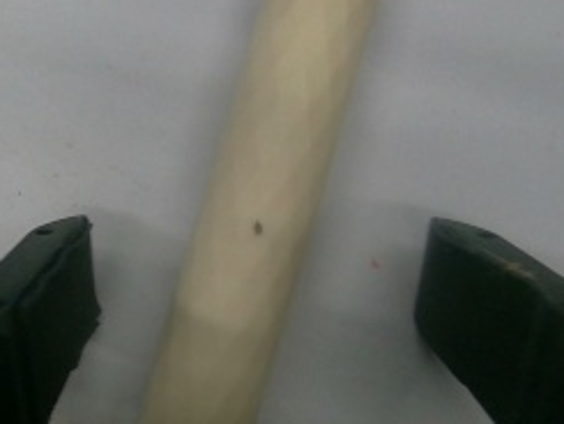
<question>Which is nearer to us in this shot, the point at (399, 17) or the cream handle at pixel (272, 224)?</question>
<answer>The cream handle at pixel (272, 224)</answer>
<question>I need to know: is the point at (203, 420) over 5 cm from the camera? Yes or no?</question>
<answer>Yes</answer>
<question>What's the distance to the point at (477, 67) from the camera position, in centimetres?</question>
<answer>Around 12.8 cm</answer>
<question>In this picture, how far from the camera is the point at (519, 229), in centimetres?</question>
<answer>Around 12.1 cm</answer>
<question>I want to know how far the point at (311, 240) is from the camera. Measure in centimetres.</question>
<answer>Around 11.3 cm</answer>
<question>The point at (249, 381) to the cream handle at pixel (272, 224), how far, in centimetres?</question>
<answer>Around 3.0 cm</answer>
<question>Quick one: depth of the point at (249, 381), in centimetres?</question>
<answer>Around 9.2 cm</answer>
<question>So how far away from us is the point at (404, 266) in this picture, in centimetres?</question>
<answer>Around 11.5 cm</answer>
